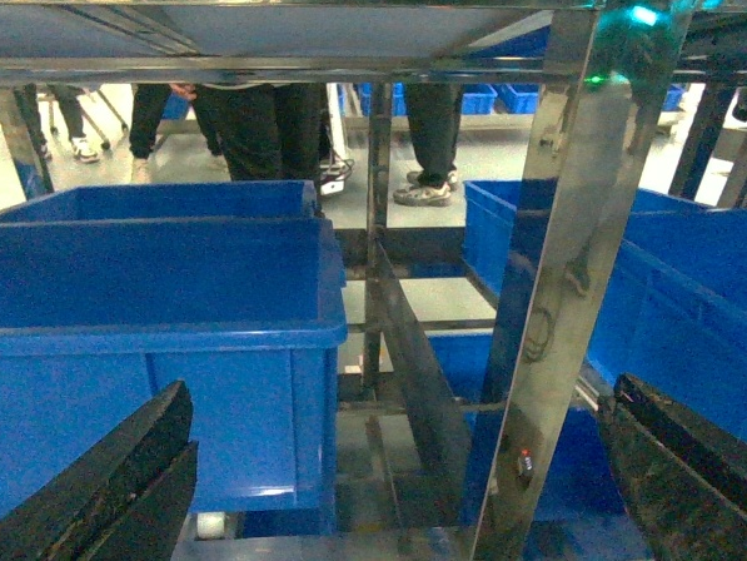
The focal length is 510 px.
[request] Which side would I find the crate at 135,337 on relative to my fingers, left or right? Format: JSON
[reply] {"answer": "left"}
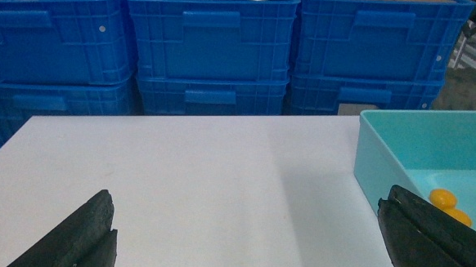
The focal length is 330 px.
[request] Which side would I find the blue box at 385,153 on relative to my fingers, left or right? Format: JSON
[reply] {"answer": "right"}
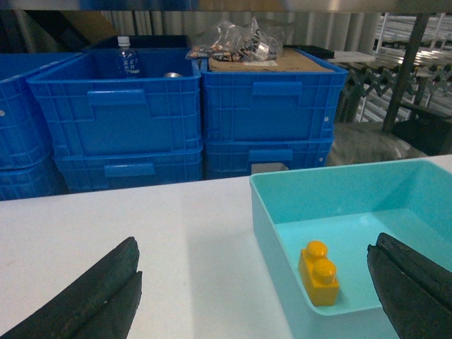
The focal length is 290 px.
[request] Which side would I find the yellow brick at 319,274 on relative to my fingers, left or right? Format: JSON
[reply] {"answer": "right"}
